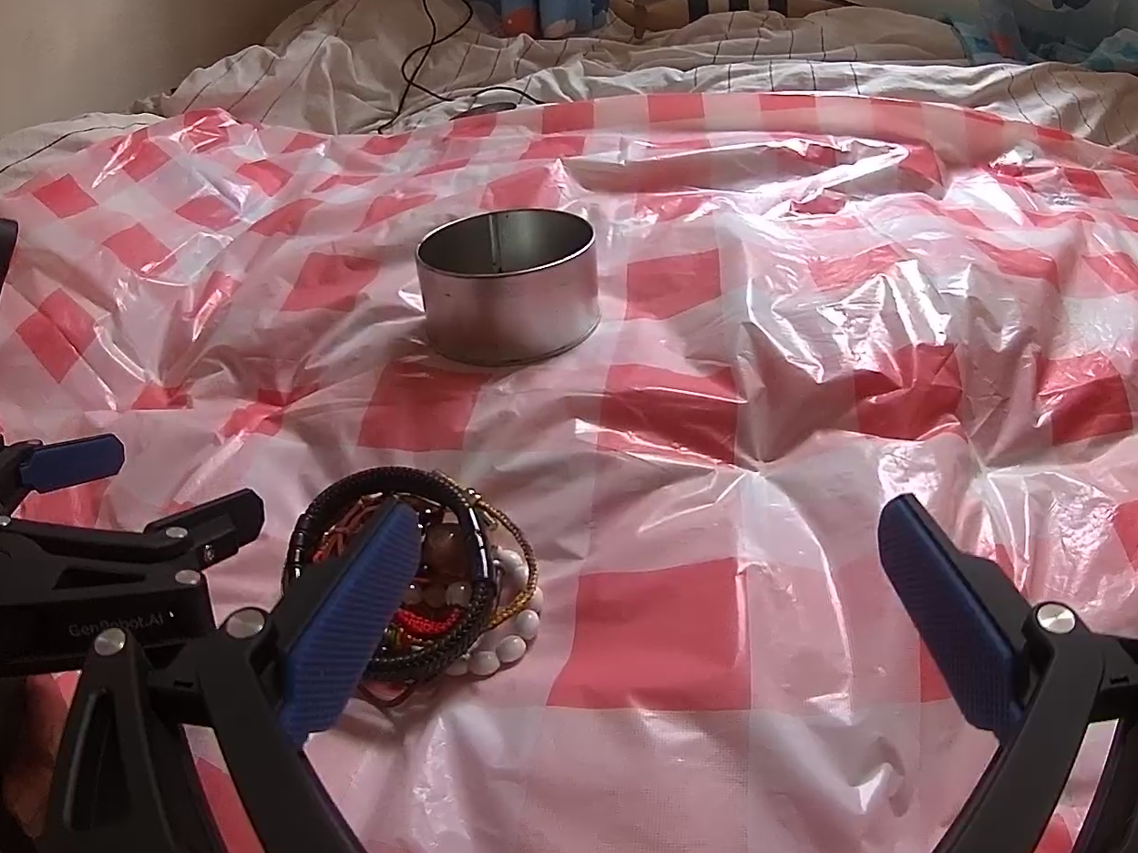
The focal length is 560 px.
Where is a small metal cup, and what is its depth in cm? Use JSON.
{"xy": [510, 282], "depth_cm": 25.4}
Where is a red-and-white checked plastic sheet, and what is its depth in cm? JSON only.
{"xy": [1112, 368], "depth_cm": 22.4}
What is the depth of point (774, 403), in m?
0.237
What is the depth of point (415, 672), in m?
0.134
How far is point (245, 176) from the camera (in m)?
0.460
